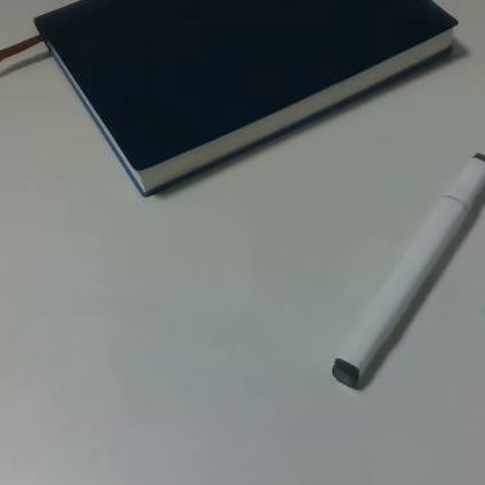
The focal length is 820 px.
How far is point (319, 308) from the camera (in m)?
0.415
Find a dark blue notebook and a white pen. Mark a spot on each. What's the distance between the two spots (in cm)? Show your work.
Dark blue notebook: pixel (239, 64), depth ≈ 48.7 cm
White pen: pixel (415, 269), depth ≈ 41.8 cm
Difference in the image plane ≈ 15.5 cm
Depth difference = 48.7 - 41.8 = 6.9 cm
Total distance = √(difference in the image plane² + depth difference²) = √(15.5² + 6.9²) = 17.0 cm
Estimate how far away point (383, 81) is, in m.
0.497
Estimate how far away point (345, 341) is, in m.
0.403
